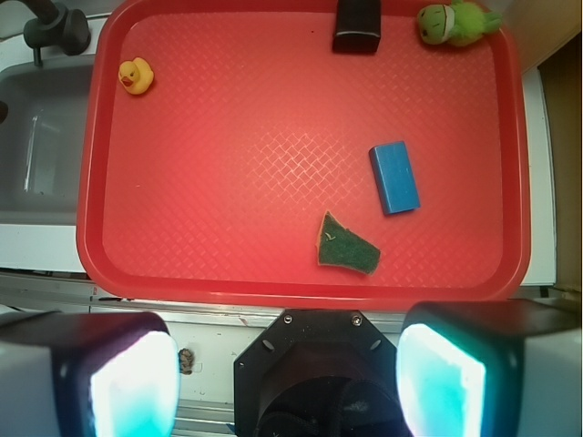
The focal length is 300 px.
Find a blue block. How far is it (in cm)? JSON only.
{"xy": [394, 176], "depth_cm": 26.2}
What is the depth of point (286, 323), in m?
0.263
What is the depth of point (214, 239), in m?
0.282
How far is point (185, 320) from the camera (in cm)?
27.7
